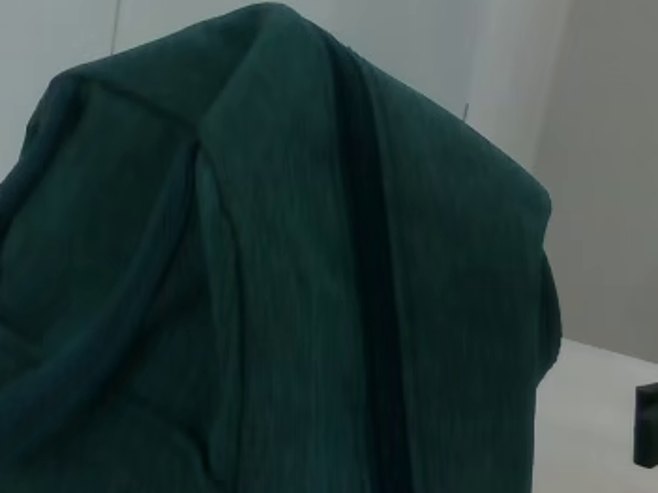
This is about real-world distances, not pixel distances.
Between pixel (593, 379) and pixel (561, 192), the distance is 0.75 m.
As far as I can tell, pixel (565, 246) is 1.55 m from the camera.
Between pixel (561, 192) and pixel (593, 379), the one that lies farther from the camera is pixel (561, 192).
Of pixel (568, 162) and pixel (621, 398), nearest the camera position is pixel (621, 398).
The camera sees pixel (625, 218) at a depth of 1.52 m.
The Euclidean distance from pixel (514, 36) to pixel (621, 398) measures 0.68 m.
